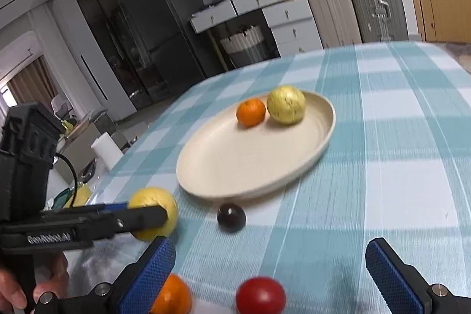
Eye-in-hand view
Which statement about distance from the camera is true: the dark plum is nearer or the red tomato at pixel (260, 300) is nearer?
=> The red tomato is nearer
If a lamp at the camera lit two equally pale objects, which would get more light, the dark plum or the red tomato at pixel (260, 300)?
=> The red tomato
